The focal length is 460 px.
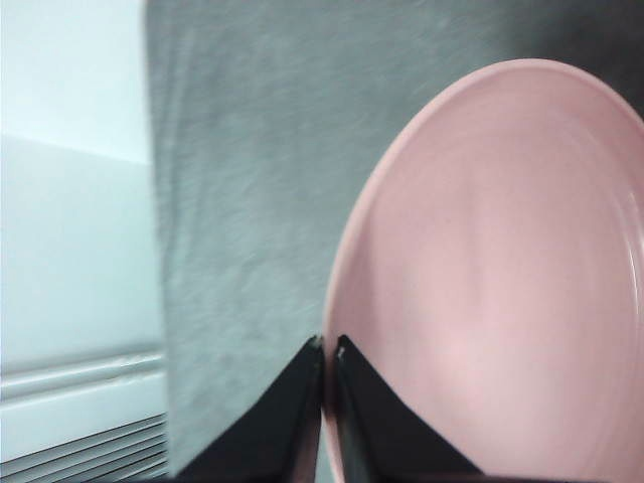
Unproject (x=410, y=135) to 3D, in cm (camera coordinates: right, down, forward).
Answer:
(2.7, -3.6, 15.3)

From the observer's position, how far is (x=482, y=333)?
0.598 ft

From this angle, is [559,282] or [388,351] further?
[559,282]

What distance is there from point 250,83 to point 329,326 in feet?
1.353

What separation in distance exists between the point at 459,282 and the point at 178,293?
0.427 meters

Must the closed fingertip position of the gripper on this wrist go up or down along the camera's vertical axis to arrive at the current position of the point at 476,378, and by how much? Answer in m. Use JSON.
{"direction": "down", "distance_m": 0.023}

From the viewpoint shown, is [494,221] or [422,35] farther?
[422,35]

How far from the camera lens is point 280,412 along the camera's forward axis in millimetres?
85

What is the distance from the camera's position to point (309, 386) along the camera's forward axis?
3.71 inches

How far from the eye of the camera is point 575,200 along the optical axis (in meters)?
0.205

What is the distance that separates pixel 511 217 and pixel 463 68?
0.702 ft

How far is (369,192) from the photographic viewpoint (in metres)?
0.153

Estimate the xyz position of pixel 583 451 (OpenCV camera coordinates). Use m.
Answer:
(0.113, 0.093, 0.204)

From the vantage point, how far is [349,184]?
1.354 ft

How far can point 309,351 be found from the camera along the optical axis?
112 mm

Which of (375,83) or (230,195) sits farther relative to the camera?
(230,195)

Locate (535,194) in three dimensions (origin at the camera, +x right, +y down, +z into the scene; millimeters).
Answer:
(87, -20, 194)

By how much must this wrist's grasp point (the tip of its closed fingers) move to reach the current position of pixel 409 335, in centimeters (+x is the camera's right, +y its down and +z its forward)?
(2.7, 0.3, 3.7)

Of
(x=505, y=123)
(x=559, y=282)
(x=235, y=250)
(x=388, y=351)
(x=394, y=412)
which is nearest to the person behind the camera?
(x=394, y=412)

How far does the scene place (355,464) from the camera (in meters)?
0.090

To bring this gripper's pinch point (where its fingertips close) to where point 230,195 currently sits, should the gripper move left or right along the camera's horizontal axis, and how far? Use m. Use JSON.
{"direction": "left", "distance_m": 0.108}

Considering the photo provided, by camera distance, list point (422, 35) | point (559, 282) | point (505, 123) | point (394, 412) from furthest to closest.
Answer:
point (422, 35)
point (559, 282)
point (505, 123)
point (394, 412)

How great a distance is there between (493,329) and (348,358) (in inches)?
3.95

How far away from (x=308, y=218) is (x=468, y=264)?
269 mm

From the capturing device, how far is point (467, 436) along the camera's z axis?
0.554ft

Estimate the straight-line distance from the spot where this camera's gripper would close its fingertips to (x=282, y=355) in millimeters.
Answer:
337

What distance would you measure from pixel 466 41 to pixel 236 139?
25.3 centimetres
